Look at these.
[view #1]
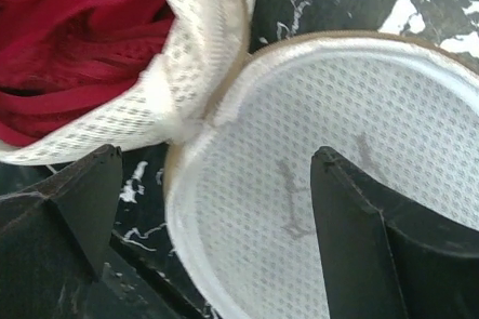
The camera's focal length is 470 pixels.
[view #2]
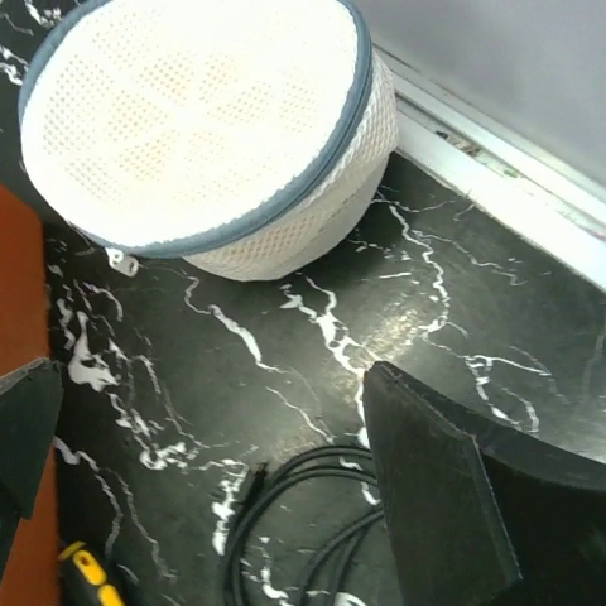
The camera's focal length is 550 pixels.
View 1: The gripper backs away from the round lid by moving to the left.
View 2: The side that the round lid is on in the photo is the left.
